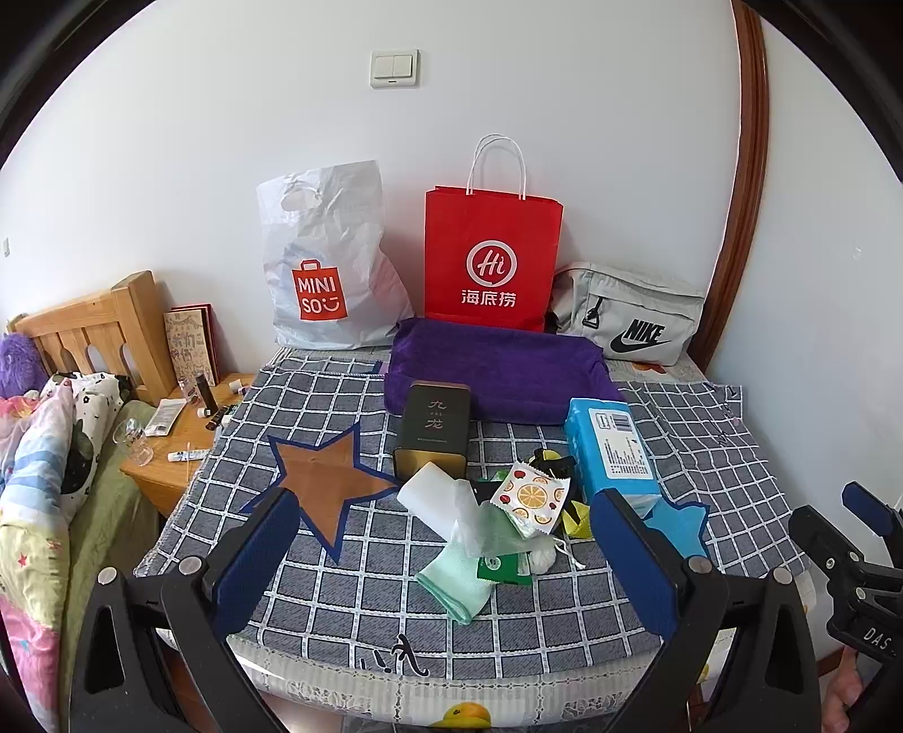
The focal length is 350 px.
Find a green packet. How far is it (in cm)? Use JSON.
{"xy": [502, 570], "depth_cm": 28.4}
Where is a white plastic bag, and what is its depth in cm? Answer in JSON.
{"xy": [333, 264], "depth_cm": 46.8}
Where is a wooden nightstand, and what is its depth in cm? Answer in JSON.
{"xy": [180, 445], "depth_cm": 59.8}
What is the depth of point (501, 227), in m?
0.52
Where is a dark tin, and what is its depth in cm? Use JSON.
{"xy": [434, 425], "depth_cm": 38.4}
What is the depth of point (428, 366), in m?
0.56
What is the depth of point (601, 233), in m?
0.62
